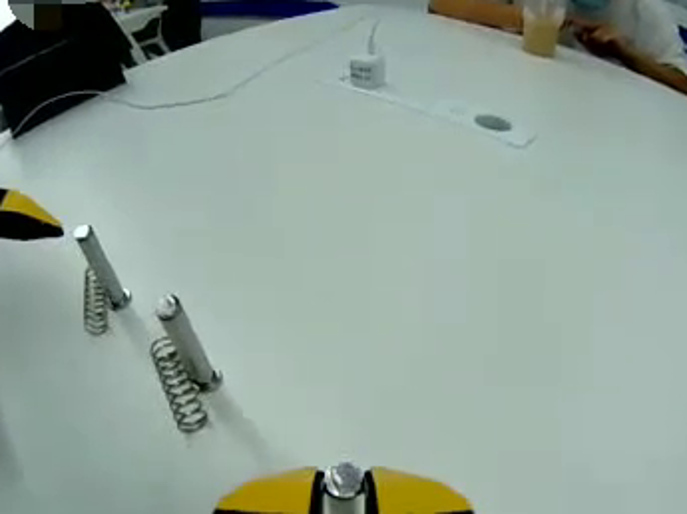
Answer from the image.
nearer item, the surface at (x=303, y=210) vs the surface at (x=642, y=26) ... The surface at (x=303, y=210)
sensor-to-surface at (x=226, y=52) distance ... 69 cm
nearest pick (the surface at (x=241, y=150), the surface at (x=359, y=451)) ... The surface at (x=359, y=451)
the surface at (x=241, y=150) distance from the surface at (x=678, y=174) ... 47 cm
closest to lens, the surface at (x=371, y=435) or the surface at (x=678, y=174) ... The surface at (x=371, y=435)
